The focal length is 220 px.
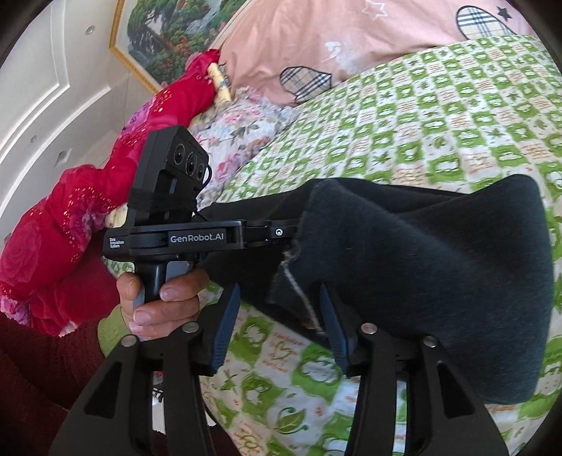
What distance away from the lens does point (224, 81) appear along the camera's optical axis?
24.51 inches

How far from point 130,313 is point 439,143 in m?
0.364

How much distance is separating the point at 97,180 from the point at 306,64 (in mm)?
629

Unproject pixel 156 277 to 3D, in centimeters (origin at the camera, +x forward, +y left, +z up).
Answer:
(15.3, 9.9, -3.7)

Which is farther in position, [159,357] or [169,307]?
[169,307]

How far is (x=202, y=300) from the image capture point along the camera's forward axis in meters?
0.271

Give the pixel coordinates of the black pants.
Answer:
[439,281]

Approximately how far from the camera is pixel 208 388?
0.166 m

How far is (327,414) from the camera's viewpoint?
0.319 ft

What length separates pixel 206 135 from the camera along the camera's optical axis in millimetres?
585

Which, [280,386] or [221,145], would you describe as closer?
[280,386]

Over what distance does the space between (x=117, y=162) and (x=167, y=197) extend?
0.531 meters

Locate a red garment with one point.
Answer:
(70, 228)

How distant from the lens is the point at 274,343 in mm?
163

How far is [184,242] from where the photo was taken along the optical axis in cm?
11.8

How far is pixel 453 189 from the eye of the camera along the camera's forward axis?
142mm

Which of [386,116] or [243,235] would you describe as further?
[386,116]

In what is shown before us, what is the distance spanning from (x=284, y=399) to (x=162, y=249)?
0.132 meters

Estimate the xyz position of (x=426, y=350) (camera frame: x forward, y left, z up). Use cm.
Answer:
(5.8, -5.6, -4.5)
